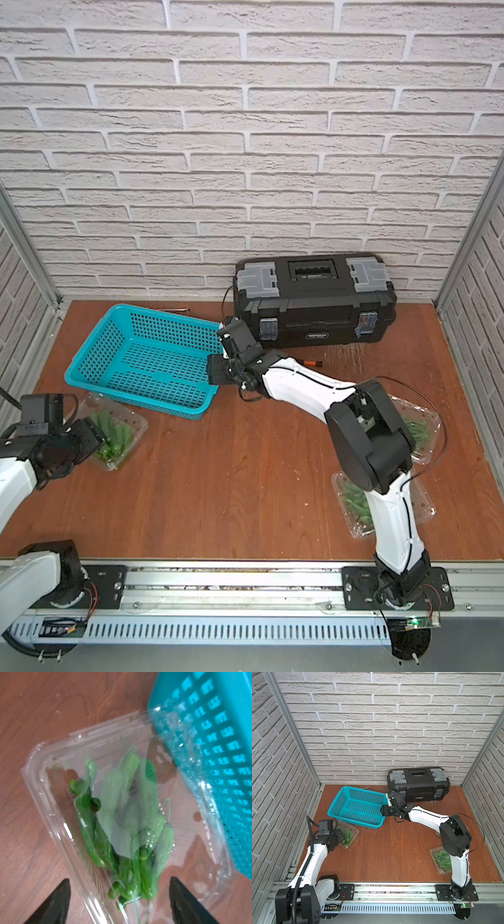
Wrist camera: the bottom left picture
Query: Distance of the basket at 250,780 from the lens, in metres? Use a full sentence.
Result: The distance from the camera to the basket at 250,780 is 0.115 metres.
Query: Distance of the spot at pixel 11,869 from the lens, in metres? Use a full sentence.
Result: The distance from the camera to the spot at pixel 11,869 is 0.125 metres.
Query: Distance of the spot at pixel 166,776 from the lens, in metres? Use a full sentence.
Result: The distance from the camera to the spot at pixel 166,776 is 0.180 metres.
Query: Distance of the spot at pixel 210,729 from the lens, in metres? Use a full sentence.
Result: The distance from the camera to the spot at pixel 210,729 is 0.116 metres.
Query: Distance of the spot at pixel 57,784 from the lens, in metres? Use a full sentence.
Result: The distance from the camera to the spot at pixel 57,784 is 0.137 metres.
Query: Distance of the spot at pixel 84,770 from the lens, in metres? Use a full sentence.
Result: The distance from the camera to the spot at pixel 84,770 is 0.145 metres.
